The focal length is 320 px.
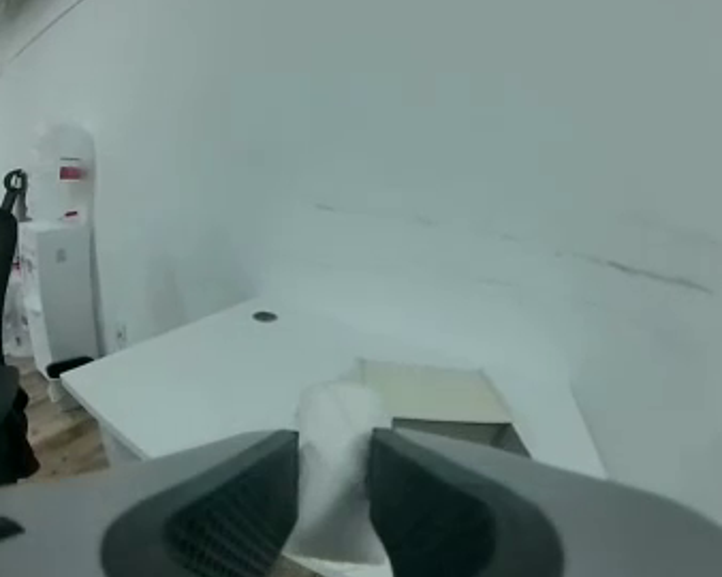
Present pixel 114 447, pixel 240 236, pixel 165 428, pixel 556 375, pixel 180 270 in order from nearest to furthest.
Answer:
1. pixel 165 428
2. pixel 114 447
3. pixel 556 375
4. pixel 240 236
5. pixel 180 270

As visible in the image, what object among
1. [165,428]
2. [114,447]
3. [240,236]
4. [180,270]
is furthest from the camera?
[180,270]

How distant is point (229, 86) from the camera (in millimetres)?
830

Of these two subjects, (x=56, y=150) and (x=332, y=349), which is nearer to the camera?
(x=332, y=349)

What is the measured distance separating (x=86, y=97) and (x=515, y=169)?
1.83 m

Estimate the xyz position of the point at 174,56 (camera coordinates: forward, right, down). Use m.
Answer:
(0.873, -0.652, -0.824)

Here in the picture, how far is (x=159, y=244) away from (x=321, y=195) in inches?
27.67

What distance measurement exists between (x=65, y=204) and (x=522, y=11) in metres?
1.80

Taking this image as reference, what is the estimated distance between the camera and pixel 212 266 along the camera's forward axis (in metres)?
0.99

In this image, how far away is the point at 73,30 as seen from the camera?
1.06 m

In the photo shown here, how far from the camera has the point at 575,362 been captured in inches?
27.09

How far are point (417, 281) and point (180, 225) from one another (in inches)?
32.23

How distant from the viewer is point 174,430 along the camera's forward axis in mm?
393

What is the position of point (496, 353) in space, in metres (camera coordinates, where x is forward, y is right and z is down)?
(0.750, 0.328, 0.158)

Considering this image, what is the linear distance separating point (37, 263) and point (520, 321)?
70.16 inches

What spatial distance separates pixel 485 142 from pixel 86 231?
1.64m

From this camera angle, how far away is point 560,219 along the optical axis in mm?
640

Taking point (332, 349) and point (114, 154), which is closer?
point (332, 349)

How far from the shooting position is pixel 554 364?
707 millimetres

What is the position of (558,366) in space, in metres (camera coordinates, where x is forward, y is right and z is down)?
(0.704, 0.471, 0.187)

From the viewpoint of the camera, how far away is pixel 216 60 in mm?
823

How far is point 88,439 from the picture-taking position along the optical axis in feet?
3.36
